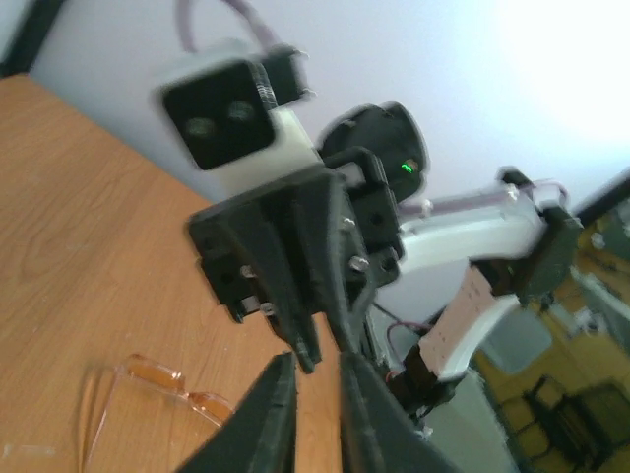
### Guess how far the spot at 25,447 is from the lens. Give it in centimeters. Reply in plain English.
The spot at 25,447 has a depth from the camera of 28.1 centimeters.

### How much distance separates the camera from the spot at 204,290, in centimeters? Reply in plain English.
The estimated depth of the spot at 204,290 from the camera is 54.4 centimeters.

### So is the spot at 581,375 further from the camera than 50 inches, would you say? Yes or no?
yes

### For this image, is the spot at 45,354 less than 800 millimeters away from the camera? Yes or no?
yes

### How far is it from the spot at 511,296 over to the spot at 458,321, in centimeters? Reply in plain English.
The direct distance between the spot at 511,296 and the spot at 458,321 works out to 10.3 centimeters.

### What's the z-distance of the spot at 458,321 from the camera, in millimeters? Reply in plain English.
Along the camera's viewing axis, the spot at 458,321 is 516 millimeters out.

